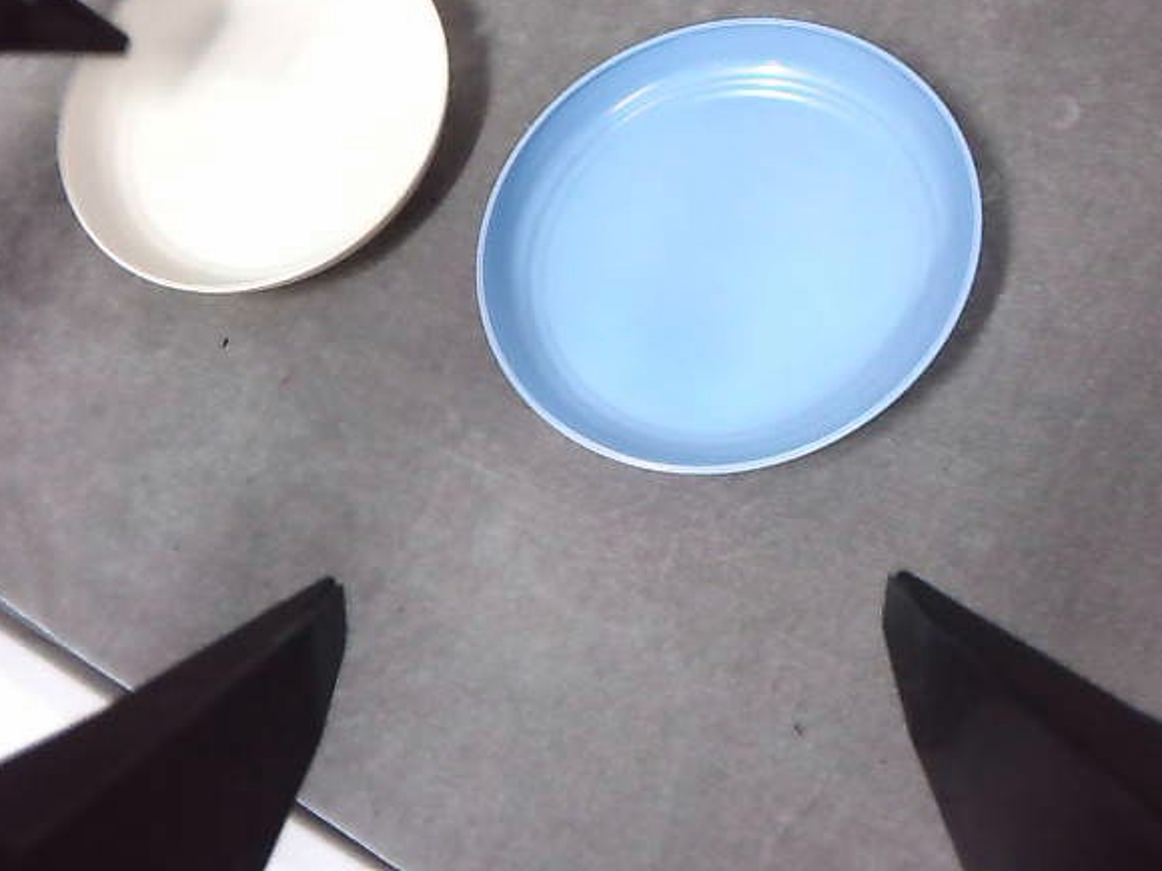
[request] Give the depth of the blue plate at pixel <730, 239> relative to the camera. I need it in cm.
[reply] 37.8 cm
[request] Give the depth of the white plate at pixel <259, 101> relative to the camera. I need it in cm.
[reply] 48.0 cm
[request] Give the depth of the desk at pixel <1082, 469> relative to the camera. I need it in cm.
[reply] 31.5 cm
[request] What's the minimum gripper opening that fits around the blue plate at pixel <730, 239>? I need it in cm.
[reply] 20.0 cm
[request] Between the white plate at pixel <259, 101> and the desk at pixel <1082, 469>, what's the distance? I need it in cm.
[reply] 42.7 cm
